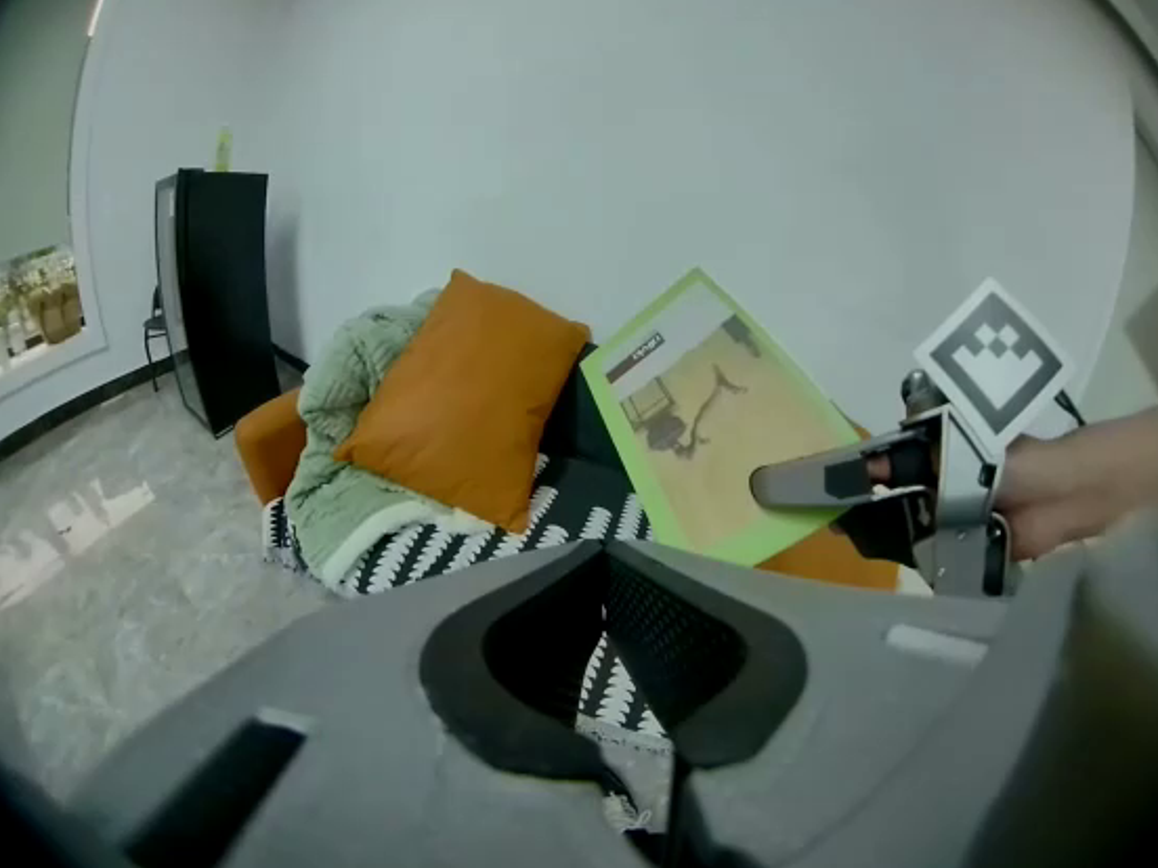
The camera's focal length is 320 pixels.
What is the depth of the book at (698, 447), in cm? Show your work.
True size ≈ 15.6 cm
Edges: (642, 500), (793, 360)
Size in the image = √((793 − 642)² + (500 − 360)²) = 206 px
Distance = focal length × true size ÷ size in the image = 320 × 15.6 ÷ 206 = 24.2 cm
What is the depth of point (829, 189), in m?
0.557
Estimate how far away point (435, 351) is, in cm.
59.5
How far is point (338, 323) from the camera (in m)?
1.114
